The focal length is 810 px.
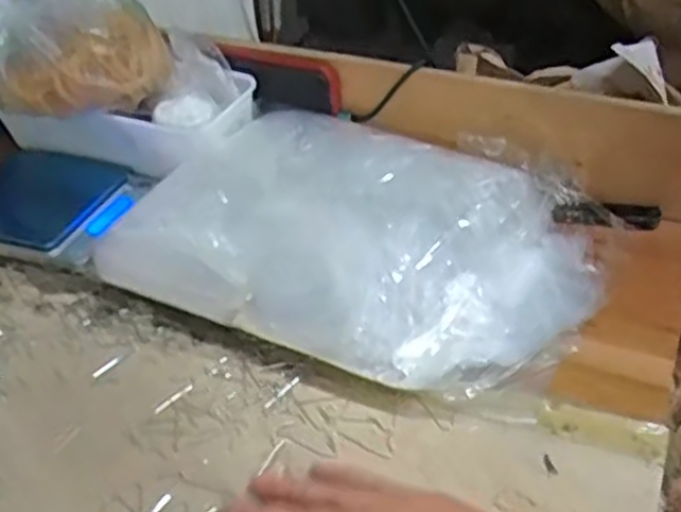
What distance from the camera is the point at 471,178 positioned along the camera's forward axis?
0.536 m

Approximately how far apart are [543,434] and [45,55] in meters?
0.406

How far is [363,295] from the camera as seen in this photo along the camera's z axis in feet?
1.534

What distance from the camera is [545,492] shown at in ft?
1.346

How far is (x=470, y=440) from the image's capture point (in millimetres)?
442

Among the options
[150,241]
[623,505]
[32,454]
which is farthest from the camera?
[150,241]

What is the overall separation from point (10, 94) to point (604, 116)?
408 millimetres

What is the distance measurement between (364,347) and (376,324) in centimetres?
1.5

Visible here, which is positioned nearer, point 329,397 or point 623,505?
point 623,505

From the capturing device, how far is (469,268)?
479mm

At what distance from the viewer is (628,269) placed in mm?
543

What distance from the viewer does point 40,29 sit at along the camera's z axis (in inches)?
22.92

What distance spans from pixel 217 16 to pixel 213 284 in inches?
15.37

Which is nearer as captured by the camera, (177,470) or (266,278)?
(177,470)

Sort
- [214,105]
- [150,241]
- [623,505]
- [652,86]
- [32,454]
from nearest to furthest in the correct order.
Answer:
[623,505]
[32,454]
[150,241]
[214,105]
[652,86]

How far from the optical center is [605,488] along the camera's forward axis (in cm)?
41.2

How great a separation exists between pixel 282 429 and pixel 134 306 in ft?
0.473

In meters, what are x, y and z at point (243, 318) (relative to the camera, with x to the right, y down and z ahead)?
(-0.057, 0.038, 0.499)

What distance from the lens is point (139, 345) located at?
1.698ft

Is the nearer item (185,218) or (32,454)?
(32,454)

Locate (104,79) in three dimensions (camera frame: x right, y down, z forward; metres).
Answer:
(-0.159, -0.119, 0.594)

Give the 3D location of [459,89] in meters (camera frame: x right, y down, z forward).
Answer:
(0.088, -0.121, 0.598)

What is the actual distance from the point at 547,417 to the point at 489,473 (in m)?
0.052
